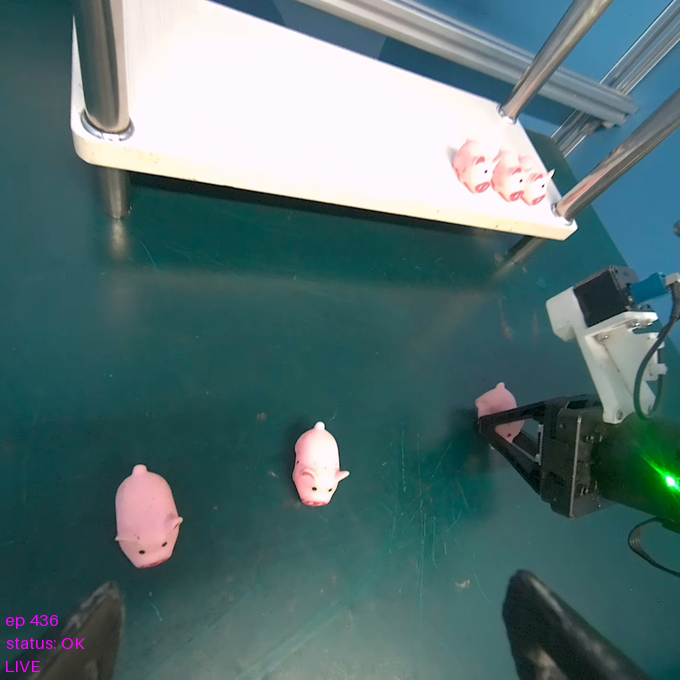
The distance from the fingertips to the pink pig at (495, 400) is 292 millimetres.
